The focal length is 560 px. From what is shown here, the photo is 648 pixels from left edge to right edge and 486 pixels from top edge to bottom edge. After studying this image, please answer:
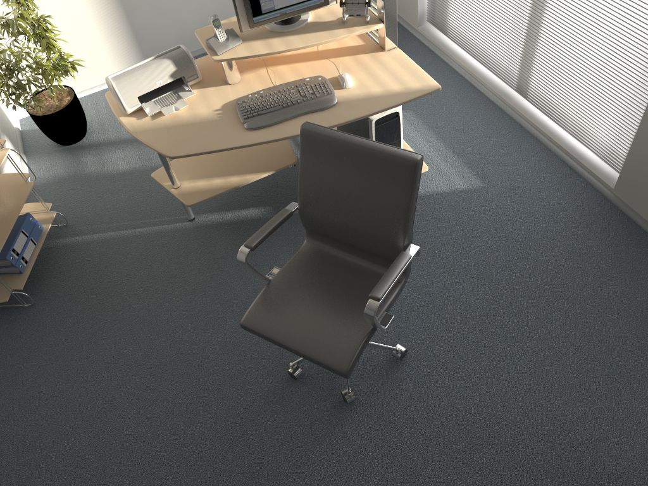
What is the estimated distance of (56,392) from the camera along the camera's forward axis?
2707 millimetres

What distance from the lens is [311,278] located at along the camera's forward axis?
2.31 metres

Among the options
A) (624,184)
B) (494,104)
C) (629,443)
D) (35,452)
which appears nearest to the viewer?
(629,443)

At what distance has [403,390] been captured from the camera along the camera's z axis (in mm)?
2507

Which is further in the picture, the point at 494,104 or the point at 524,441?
the point at 494,104

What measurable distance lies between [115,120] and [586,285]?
10.7 feet

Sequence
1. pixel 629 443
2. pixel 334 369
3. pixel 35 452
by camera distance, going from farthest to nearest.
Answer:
1. pixel 35 452
2. pixel 629 443
3. pixel 334 369

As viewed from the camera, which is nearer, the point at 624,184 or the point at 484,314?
the point at 484,314

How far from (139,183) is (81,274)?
72 cm

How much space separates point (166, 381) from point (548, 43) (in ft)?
8.89

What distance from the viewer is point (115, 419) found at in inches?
102

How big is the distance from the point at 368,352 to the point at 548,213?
128 cm

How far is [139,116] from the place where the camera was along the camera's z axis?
2800mm

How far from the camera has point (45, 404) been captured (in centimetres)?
267

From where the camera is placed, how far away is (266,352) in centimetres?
271

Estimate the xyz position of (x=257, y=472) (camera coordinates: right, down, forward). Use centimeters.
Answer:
(-28, 96, 236)

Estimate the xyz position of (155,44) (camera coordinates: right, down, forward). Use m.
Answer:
(-1.29, -1.51, 4.28)

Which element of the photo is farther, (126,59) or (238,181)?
(126,59)

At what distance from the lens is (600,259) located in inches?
111

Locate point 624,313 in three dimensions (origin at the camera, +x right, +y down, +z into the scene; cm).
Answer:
(140, 33, 262)

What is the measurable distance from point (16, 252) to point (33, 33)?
144 centimetres

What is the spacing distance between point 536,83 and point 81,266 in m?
2.87

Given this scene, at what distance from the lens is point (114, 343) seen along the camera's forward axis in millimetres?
2845
